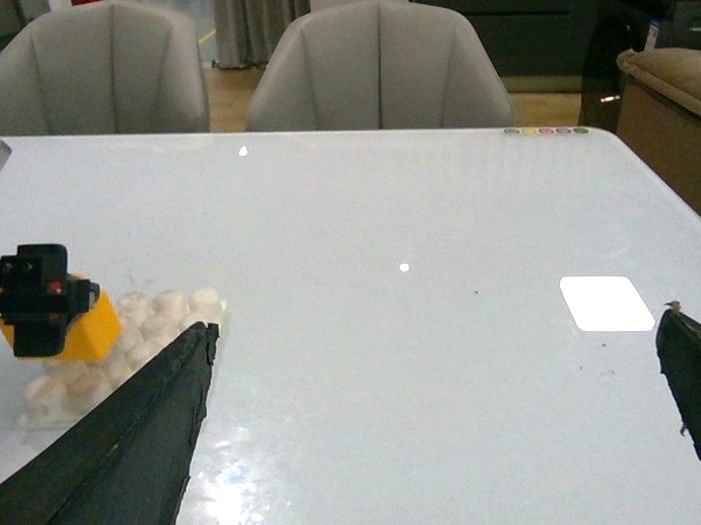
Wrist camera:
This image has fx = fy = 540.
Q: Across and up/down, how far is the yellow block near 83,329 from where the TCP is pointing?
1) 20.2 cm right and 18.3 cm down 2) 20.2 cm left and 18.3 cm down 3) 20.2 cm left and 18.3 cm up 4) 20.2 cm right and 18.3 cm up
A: 2
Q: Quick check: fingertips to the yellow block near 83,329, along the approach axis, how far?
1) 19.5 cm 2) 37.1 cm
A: 1
